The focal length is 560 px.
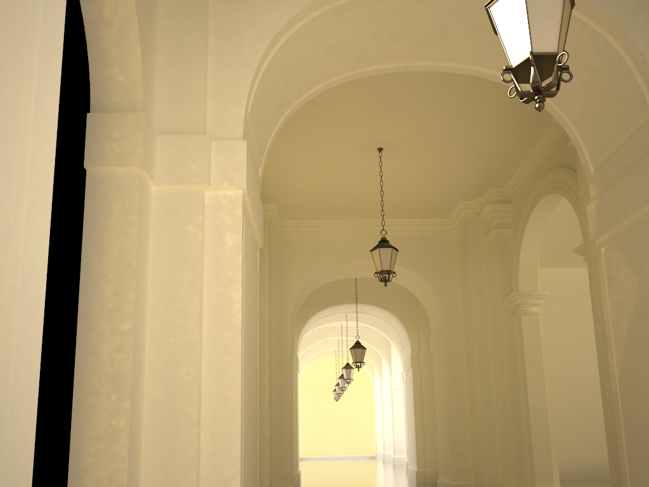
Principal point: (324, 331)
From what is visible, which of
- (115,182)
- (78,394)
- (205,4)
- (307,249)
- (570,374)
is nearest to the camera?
(78,394)

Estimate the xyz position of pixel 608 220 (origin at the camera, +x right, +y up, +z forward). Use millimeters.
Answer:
(2878, 1125, 5620)

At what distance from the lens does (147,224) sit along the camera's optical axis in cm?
426

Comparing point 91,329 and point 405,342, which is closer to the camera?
point 91,329

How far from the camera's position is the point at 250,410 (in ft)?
15.8

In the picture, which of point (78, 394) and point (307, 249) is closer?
point (78, 394)

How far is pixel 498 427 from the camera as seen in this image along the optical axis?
11.5 metres

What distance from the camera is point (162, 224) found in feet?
14.3

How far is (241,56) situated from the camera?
4.73m

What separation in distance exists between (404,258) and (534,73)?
1044cm

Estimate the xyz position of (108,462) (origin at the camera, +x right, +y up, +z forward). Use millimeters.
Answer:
(-1451, -877, 3731)

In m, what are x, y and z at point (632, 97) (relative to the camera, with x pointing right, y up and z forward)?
(2.82, 2.15, 5.09)

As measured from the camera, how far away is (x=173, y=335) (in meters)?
4.19

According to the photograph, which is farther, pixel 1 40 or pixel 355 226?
pixel 355 226

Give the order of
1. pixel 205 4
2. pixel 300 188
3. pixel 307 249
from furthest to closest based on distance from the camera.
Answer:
1. pixel 307 249
2. pixel 300 188
3. pixel 205 4

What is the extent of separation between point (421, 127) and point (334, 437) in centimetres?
3140

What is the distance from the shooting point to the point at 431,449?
16.8 metres

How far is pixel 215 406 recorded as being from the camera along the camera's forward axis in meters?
4.20

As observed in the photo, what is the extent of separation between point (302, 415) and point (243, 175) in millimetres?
35210

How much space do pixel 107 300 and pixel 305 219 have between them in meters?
9.59

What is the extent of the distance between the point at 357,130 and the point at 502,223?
4.11 meters

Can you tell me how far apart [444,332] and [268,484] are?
17.3 feet

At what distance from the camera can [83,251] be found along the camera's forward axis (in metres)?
3.99
